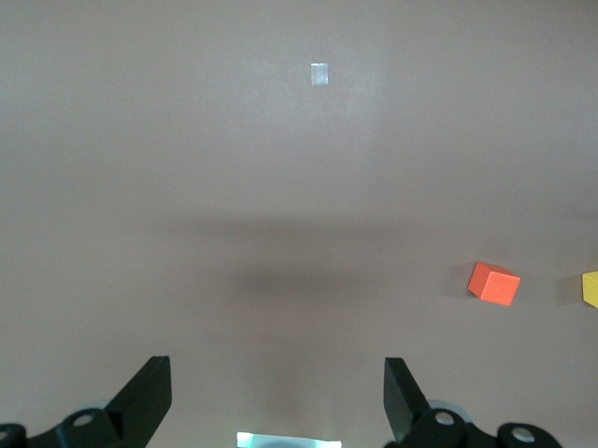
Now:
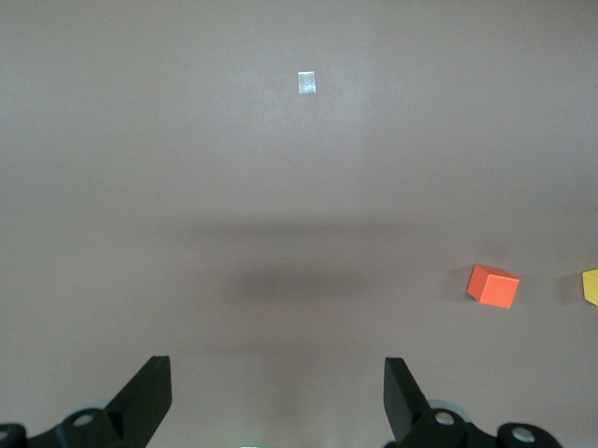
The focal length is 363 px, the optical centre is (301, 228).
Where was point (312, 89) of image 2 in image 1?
[324, 80]
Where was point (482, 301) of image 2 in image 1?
[483, 297]
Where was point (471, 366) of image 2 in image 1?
[468, 362]
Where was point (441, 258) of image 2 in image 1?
[444, 253]
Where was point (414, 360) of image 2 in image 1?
[413, 356]
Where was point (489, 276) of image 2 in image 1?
[490, 274]
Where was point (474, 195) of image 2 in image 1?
[479, 193]
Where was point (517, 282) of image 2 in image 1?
[518, 280]
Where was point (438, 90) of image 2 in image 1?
[449, 86]
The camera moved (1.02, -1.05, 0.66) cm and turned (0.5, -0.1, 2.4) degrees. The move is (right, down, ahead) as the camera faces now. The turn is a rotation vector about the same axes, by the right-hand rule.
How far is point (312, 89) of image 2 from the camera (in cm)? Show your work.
In image 1: (324, 80)
Lens distortion: small
With the camera's turn undone = (324, 80) rotated by (-0.5, 0.1, -2.4) degrees = (318, 83)
Disparity in x = 318 - 312 = 6 px, too small to triangulate
Depth by eye ≈ 52.8 cm
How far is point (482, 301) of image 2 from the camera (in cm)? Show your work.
In image 1: (483, 297)
Lens distortion: small
With the camera's turn undone = (483, 297) rotated by (-0.5, 0.1, -2.4) degrees = (487, 293)
Disparity in y = 293 - 301 = -8 px, too small to triangulate
Depth by eye ≈ 55.2 cm
